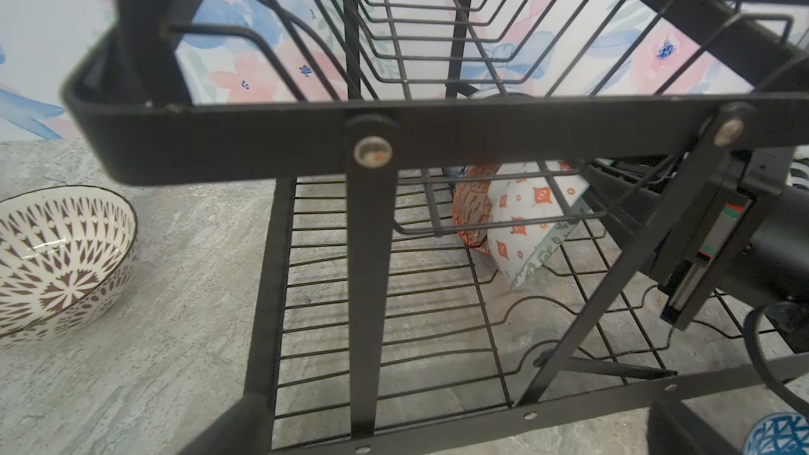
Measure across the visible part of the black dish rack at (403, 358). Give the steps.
Actual size ~ 22.8 cm
Opposite edges: (87, 55), (720, 273)
Apparent size = sqrt((720 - 87)**2 + (273 - 55)**2) = 669 px
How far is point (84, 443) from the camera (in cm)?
23.7
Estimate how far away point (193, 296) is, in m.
0.309
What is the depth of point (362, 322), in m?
0.127
